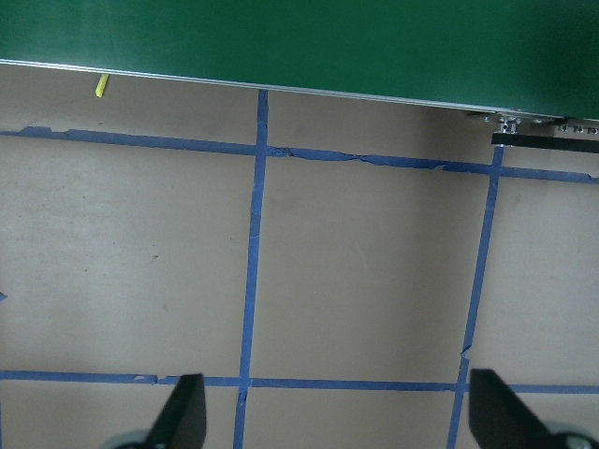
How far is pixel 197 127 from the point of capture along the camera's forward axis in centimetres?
40.6

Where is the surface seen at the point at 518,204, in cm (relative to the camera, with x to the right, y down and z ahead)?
(22.4, -2.0, 45.1)

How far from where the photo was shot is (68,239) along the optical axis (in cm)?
41.4

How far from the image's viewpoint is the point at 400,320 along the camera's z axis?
1.515 ft

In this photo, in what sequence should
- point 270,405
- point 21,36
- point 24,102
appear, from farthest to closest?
point 270,405 → point 24,102 → point 21,36

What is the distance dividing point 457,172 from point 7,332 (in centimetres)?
47.6

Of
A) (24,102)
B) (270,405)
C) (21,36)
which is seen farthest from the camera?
(270,405)

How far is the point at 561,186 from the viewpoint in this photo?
1.483 ft

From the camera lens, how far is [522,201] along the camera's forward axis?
1.479 ft

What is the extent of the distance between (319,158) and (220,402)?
0.908ft

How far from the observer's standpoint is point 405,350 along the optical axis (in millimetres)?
469

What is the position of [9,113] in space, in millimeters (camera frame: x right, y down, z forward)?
(-265, -100, 389)

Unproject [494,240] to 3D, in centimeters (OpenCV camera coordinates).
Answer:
(20.1, 1.8, 45.6)

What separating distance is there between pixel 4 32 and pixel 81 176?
13.3cm

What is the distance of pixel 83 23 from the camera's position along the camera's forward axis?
0.32 m

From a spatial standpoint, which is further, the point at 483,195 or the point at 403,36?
the point at 483,195

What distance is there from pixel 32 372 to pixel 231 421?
0.21 m

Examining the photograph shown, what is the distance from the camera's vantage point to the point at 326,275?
445mm

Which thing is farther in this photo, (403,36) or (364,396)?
(364,396)

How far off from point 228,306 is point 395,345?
0.18m

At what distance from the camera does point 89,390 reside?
0.44 metres

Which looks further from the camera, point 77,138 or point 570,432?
point 570,432

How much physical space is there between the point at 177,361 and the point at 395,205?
10.85 inches
